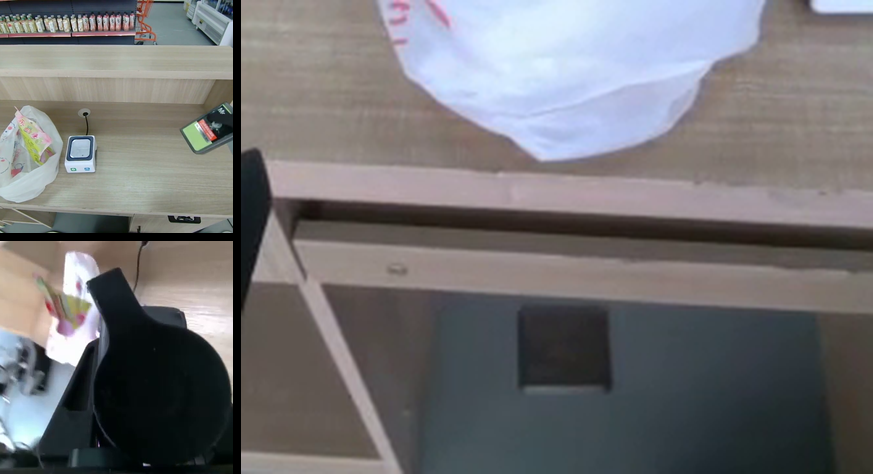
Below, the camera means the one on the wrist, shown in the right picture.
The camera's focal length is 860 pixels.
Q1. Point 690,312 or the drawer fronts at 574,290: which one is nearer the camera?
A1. It looks like the drawer fronts at 574,290 is nearer.

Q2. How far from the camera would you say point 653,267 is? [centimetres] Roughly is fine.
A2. About 48 centimetres.

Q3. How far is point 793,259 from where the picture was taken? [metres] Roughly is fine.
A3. It's roughly 0.47 metres from the lens.

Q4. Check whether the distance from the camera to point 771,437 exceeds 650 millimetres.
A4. yes

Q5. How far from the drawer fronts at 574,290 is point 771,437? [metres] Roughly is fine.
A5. It's about 0.66 metres.

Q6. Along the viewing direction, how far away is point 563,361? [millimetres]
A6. The camera is 1099 millimetres from point 563,361.

